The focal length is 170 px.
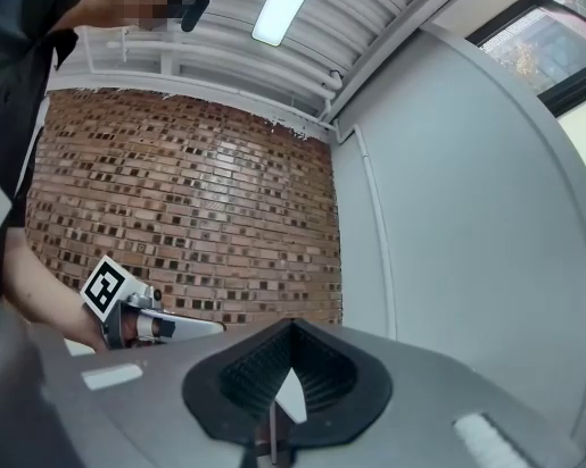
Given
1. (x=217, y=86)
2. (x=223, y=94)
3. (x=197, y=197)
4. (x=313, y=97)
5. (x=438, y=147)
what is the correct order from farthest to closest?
1. (x=313, y=97)
2. (x=223, y=94)
3. (x=217, y=86)
4. (x=197, y=197)
5. (x=438, y=147)

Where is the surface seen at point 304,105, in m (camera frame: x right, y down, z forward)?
(0.121, -1.388, 1.597)

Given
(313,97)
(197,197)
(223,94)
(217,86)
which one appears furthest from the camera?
(313,97)

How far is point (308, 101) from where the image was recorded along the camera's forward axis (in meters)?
1.551

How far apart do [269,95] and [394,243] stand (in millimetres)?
1759

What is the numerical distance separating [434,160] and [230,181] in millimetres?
1137

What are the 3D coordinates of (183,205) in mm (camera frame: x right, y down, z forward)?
(-603, -161, 853)

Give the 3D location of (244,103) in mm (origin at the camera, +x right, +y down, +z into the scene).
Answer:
(-427, -1136, 1264)

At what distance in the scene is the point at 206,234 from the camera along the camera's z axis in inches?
34.18

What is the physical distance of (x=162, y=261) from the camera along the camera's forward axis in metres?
0.731

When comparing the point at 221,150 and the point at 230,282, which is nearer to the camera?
the point at 230,282

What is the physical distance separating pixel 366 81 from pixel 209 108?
1347 mm

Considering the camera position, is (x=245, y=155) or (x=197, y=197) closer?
(x=197, y=197)

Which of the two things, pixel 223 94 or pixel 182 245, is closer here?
pixel 182 245

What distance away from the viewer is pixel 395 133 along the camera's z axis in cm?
89.2

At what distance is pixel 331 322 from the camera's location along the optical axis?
3.421 ft

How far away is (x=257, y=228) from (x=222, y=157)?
1.776 feet

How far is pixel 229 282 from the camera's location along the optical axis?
85.4 cm

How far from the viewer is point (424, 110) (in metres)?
0.695

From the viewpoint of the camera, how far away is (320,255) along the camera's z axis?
1.150 m

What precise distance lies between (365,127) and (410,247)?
96.1 cm

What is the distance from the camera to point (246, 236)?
0.963 meters

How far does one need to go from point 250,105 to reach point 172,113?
662mm
